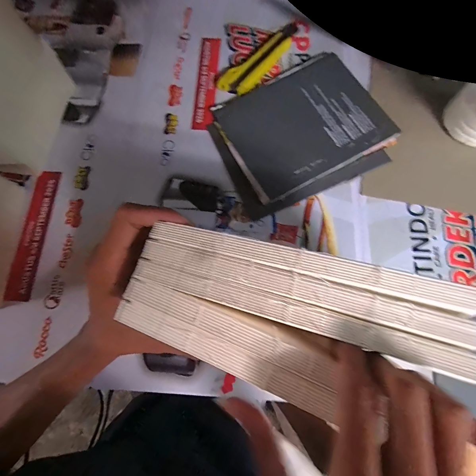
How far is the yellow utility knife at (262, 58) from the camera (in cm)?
39.4
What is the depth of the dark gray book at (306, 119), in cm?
37.5
